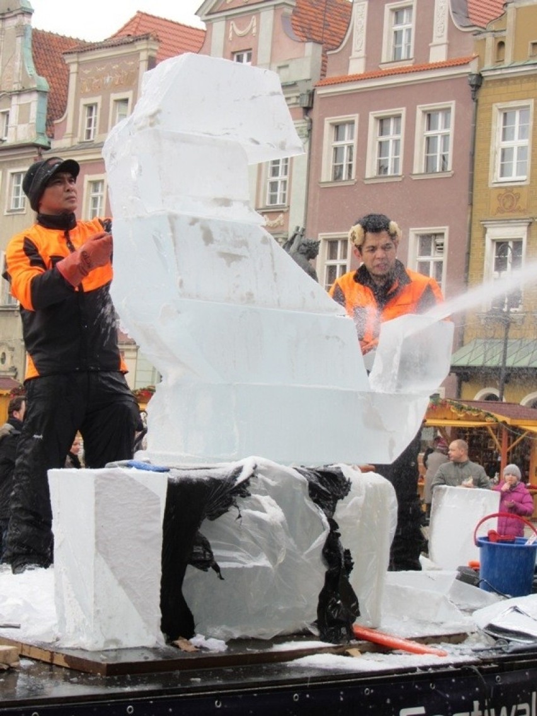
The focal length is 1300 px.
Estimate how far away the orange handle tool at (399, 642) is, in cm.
342.4
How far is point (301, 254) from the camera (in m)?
6.81
